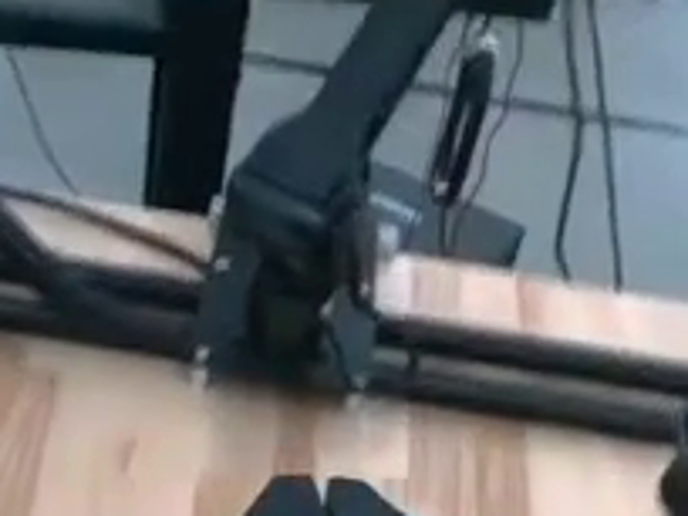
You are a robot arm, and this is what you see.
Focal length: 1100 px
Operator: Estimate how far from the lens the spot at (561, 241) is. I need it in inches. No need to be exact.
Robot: Relative to the camera, the spot at (561, 241) sits at a depth of 106 in.
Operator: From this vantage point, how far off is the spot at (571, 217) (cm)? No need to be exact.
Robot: Along the camera's viewing axis, the spot at (571, 217) is 279 cm out.
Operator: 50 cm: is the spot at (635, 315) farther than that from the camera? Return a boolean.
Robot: True
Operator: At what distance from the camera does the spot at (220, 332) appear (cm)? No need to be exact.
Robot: The distance between the lens and the spot at (220, 332) is 75 cm.
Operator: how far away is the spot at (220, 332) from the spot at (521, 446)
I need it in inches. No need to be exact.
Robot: A string stretched from the spot at (521, 446) to the spot at (220, 332) would measure 9 in.
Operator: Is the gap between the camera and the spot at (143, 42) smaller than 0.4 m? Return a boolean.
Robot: False
